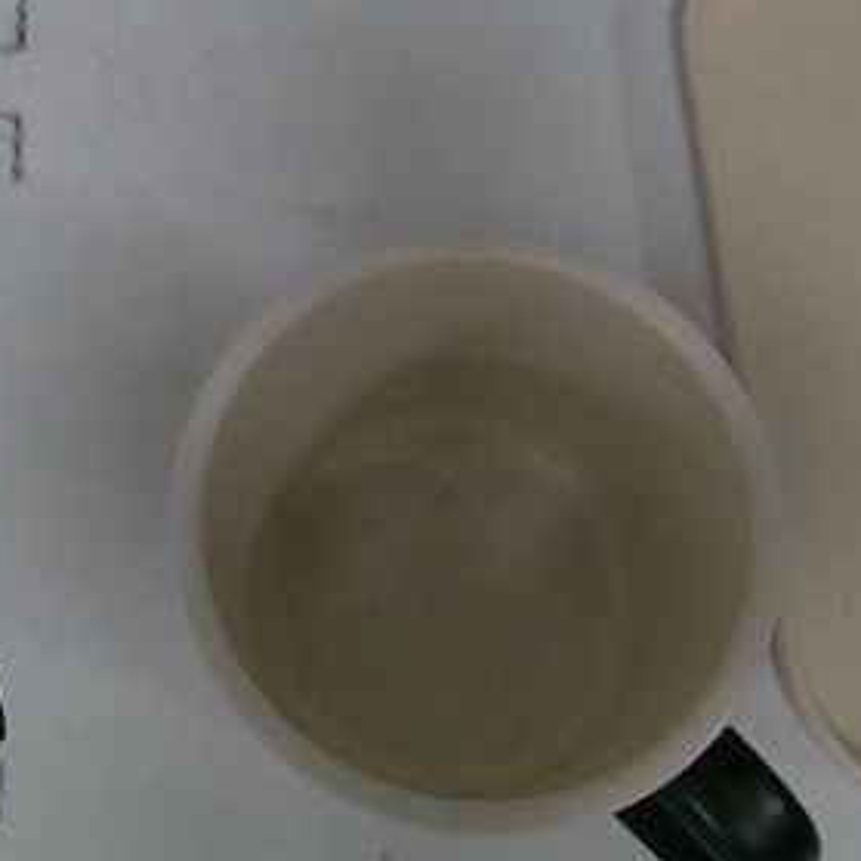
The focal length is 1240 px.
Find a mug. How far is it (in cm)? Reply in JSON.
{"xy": [479, 541], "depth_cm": 27.7}
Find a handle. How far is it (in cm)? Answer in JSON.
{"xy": [726, 825], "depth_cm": 19.6}
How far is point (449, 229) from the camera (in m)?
0.304
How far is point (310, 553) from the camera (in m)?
0.276
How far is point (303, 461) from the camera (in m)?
0.275
